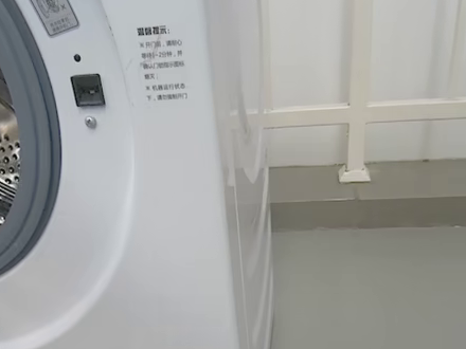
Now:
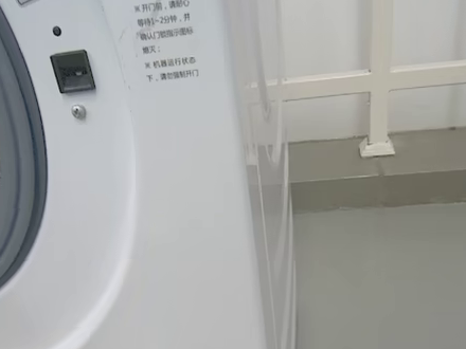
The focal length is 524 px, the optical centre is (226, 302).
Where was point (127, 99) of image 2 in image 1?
[130, 114]
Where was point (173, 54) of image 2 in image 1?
[167, 80]
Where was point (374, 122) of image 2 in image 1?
[352, 151]
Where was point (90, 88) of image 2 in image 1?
[101, 103]
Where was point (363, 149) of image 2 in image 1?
[341, 175]
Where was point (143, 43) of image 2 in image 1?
[145, 71]
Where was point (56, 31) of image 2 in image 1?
[77, 57]
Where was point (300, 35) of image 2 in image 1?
[287, 68]
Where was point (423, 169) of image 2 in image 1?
[395, 195]
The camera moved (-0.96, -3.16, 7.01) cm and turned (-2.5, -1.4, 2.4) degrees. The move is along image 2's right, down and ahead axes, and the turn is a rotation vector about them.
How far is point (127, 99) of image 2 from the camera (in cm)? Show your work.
In image 1: (130, 114)
Lens distortion: small
Corrected for the turn = (130, 114) rotated by (2.5, 1.4, -2.4) degrees = (133, 93)
Shift in x = 133 - 127 = 6 px, too small to triangulate
Estimated depth: about 28.5 cm
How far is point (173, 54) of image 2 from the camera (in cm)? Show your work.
In image 1: (167, 80)
Lens distortion: small
Corrected for the turn = (167, 80) rotated by (2.5, 1.4, -2.4) degrees = (169, 56)
Shift in x = 169 - 173 = -4 px, too small to triangulate
Estimated depth: about 26.7 cm
